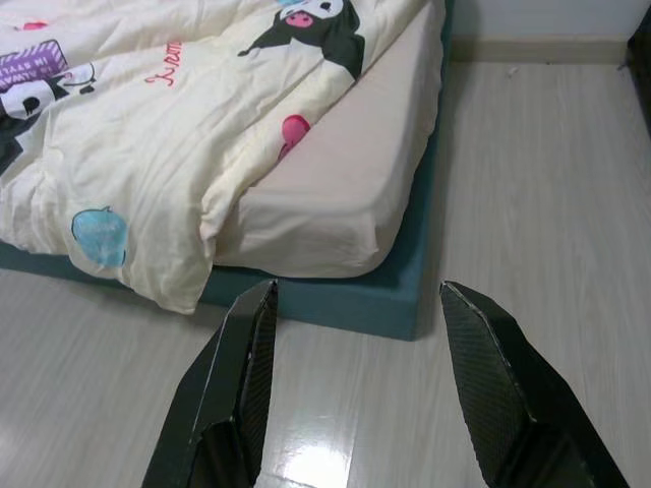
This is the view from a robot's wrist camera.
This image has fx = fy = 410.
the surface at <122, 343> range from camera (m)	0.847
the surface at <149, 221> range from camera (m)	0.506
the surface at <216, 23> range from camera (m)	0.661
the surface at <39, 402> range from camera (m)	0.802
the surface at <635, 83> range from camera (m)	1.081
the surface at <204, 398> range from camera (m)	0.071
